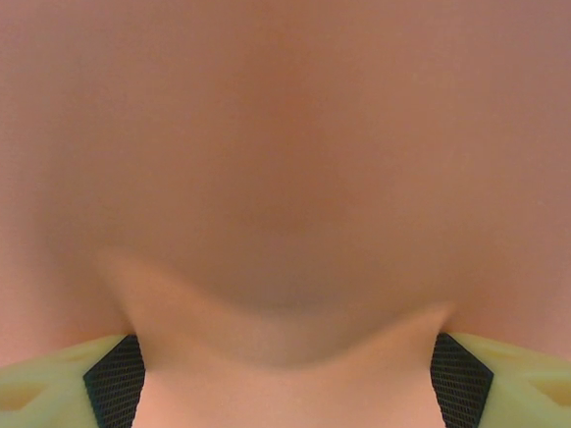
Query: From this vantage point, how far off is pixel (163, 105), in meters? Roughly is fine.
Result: About 0.07m from the camera.
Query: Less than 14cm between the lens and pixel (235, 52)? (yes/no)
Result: Yes
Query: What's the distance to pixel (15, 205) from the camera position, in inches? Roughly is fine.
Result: About 3in from the camera.
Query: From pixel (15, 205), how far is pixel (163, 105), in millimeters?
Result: About 37mm.
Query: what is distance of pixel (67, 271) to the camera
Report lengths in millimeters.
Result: Depth: 82mm.
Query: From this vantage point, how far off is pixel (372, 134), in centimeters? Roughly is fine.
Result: 7cm from the camera.
